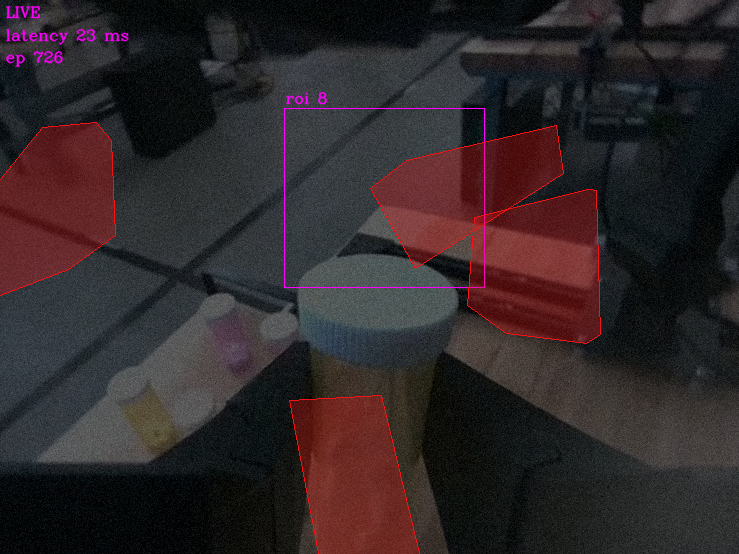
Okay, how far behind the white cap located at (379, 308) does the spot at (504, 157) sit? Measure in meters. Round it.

1.68

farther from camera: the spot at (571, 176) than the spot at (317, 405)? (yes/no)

yes

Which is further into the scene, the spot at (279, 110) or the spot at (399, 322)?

spot at (279, 110)

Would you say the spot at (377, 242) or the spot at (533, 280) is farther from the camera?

spot at (377, 242)

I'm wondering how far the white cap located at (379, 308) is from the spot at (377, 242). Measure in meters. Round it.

0.65

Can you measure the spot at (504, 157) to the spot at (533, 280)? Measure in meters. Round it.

1.23

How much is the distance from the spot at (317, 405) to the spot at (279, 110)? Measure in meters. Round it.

3.83

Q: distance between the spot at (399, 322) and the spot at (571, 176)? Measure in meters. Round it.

2.58

